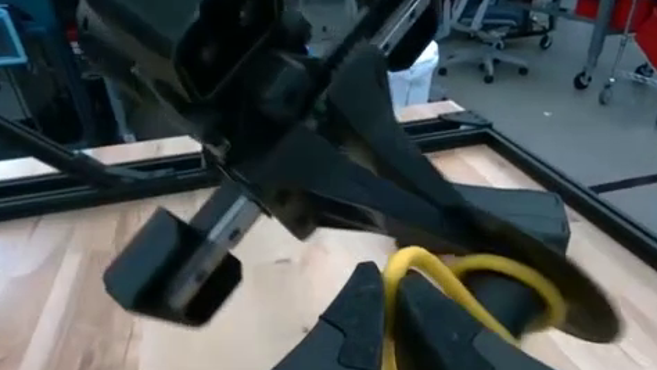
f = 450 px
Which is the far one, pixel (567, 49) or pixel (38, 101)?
Pixel (567, 49) is the more distant one.
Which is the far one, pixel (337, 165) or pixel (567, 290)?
Pixel (337, 165) is the more distant one.
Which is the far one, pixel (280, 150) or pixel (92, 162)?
Pixel (92, 162) is the more distant one.
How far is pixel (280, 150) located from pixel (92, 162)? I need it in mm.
About 450 mm apart.
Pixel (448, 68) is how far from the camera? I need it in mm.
It's about 3621 mm away.
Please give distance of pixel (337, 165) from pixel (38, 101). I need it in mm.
Estimated: 2506 mm.
